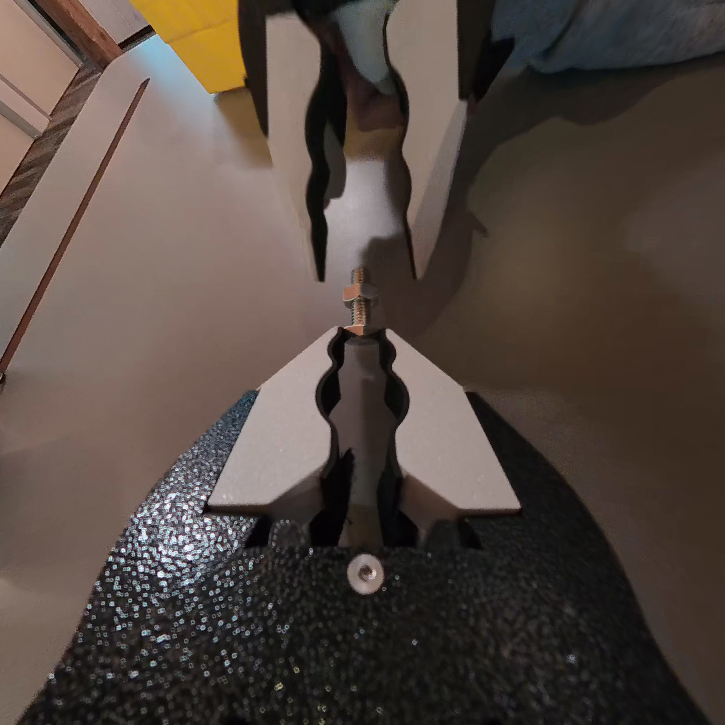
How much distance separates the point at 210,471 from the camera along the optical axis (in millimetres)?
70

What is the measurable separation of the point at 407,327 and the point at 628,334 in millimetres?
94

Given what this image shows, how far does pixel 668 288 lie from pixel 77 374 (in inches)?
15.12

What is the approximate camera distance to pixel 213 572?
50 millimetres

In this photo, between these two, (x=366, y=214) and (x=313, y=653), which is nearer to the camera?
(x=313, y=653)

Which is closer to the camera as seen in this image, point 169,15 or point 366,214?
point 366,214

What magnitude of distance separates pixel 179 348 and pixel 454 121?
0.213 meters

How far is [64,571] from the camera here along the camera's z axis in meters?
0.183

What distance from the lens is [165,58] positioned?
1.504 feet

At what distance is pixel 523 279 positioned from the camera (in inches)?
5.86

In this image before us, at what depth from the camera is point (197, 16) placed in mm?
270

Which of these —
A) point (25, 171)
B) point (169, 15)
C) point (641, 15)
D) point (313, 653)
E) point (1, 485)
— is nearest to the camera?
point (313, 653)

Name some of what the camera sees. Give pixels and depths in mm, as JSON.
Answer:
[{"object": "silver hexagonal nut", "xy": [360, 292], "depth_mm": 140}]

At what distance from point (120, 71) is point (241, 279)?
0.621 m

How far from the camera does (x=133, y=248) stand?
0.957ft

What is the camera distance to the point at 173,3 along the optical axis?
10.43 inches

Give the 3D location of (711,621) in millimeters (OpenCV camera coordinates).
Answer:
(104, 78, 91)

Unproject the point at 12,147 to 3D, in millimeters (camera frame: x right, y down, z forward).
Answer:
(-3328, -2042, 2893)
